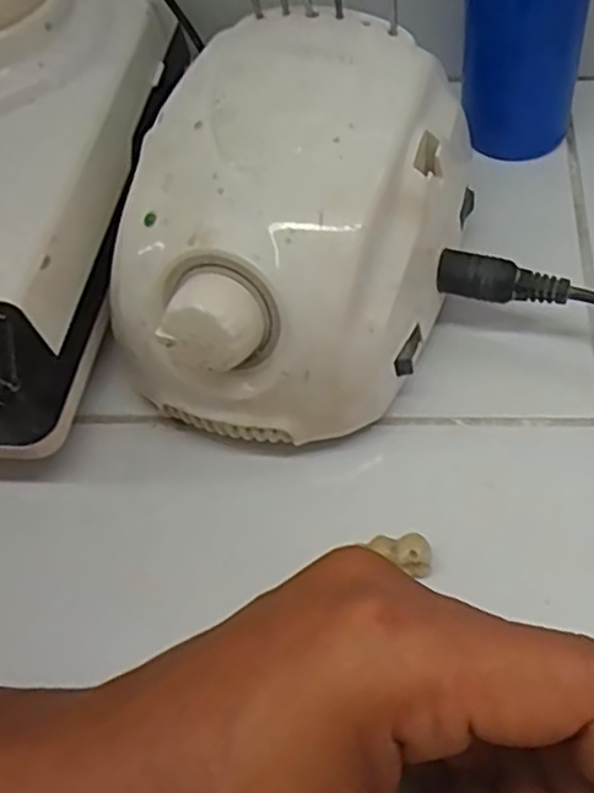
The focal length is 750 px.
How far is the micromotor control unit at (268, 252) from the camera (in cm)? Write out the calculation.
Opposite edges: (292, 8), (290, 443)
Actual size ≈ 15.0 cm
Size in pixels = √((292 − 290)² + (443 − 8)²) = 435 px
Distance from the camera = focal length × actual size / size in pixels = 750 × 15.0 / 435 = 25.9 cm
